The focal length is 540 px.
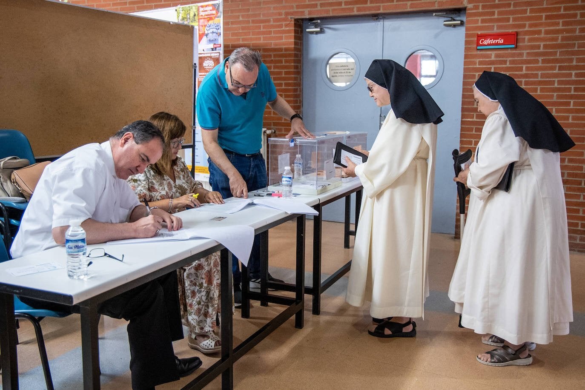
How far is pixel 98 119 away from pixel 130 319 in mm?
3178

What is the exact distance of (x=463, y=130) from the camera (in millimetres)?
5562

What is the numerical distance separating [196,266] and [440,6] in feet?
13.0

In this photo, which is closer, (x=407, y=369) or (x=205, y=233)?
(x=205, y=233)

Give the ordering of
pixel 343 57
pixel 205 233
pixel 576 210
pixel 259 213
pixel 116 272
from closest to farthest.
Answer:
pixel 116 272 → pixel 205 233 → pixel 259 213 → pixel 576 210 → pixel 343 57

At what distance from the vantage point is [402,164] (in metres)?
3.10

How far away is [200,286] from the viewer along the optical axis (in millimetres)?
2982

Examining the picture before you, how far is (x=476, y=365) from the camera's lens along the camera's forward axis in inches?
117

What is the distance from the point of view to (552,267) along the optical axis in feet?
9.29

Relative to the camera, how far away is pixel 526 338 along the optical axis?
2900 millimetres

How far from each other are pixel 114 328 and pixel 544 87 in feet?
14.5

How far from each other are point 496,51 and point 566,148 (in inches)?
110

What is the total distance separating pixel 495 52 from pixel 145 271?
4486 mm

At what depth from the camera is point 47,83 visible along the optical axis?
4.46 metres

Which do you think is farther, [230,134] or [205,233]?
[230,134]

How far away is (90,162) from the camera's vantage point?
2.31 m

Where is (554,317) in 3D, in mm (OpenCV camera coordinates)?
(1413, 662, 2891)

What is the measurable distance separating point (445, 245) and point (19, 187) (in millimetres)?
3941

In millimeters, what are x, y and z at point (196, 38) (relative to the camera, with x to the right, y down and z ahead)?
(-1076, -1751, 5984)

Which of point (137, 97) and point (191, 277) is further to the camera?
point (137, 97)

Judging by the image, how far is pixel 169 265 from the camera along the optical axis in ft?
7.05

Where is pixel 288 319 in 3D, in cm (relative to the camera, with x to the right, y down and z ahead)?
(-3, 82, 352)

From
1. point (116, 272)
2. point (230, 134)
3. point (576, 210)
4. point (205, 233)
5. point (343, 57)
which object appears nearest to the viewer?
point (116, 272)
